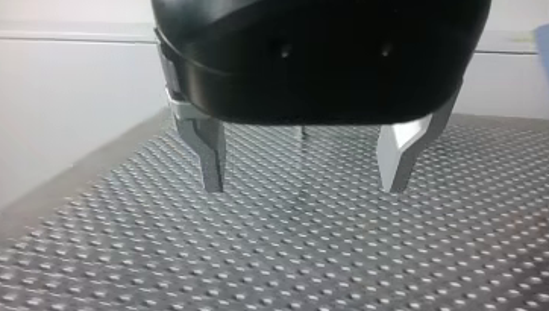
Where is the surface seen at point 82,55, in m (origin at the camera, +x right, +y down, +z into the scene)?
(-0.561, -0.292, 1.351)

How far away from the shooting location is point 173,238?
0.399 meters

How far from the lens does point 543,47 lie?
3.475 ft

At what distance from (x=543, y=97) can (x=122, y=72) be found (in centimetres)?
111.0

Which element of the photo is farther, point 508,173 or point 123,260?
point 508,173

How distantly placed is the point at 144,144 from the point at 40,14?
1.330m

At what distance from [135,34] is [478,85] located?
917 mm

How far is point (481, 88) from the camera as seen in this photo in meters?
1.133

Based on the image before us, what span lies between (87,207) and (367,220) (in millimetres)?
273

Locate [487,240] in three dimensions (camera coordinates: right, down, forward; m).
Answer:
(0.183, 0.073, 0.399)

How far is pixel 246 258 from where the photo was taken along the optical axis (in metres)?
0.373

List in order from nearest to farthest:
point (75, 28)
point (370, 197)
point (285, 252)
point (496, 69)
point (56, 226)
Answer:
point (285, 252) → point (56, 226) → point (370, 197) → point (496, 69) → point (75, 28)

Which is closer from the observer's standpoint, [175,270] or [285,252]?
[175,270]

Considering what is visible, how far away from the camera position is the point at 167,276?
0.350 m

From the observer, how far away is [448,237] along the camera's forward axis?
403 millimetres

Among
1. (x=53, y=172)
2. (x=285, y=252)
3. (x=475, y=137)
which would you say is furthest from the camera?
(x=53, y=172)

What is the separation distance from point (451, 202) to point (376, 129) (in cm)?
22.8

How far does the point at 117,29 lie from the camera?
138.8cm

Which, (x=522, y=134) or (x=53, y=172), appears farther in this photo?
(x=53, y=172)

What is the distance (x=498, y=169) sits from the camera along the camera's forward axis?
54.1 cm

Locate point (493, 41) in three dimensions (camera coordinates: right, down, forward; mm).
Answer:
(537, -278, 1149)

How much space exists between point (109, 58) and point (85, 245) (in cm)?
105.8

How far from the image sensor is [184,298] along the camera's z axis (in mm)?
328
